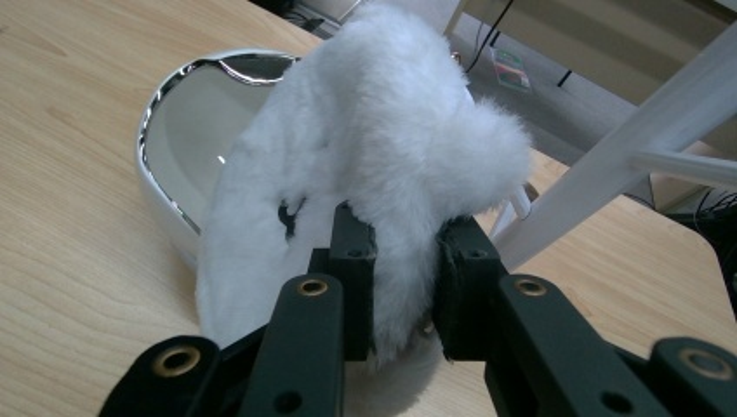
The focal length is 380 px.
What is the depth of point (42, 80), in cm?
29.9
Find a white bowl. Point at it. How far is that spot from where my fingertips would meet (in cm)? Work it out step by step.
Where the fingertips would meet: pixel (397, 230), depth ≈ 11.2 cm
White bowl: pixel (207, 99), depth ≈ 21.6 cm
Forward = object depth - fingertip depth = 21.6 - 11.2 = 10.4 cm
Right of the fingertips ≈ -10.0 cm
Down from the fingertips ≈ -6.9 cm
Total distance = √(forward² + right² + down²) = √(10.4² + (-10.0)² + (-6.9)²) = 16.0 cm
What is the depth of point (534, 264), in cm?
34.5
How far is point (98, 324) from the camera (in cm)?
21.8
